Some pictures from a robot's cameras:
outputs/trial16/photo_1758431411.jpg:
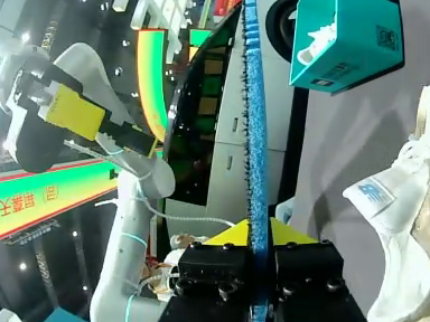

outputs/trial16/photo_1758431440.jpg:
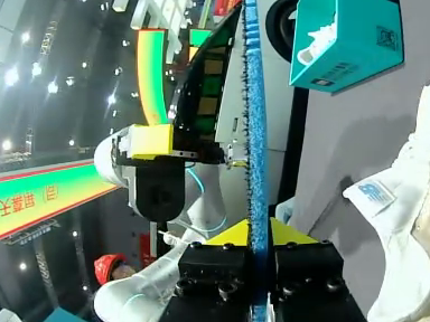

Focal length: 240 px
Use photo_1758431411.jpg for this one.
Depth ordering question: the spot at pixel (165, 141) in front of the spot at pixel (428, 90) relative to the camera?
no
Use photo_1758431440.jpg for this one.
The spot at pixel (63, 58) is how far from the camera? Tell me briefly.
Depth: 4.61 m.
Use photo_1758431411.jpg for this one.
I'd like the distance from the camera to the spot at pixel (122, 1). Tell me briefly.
I'd say 5.46 m.
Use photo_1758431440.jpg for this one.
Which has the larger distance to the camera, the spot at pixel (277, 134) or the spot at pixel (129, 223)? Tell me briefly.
It's the spot at pixel (129, 223).
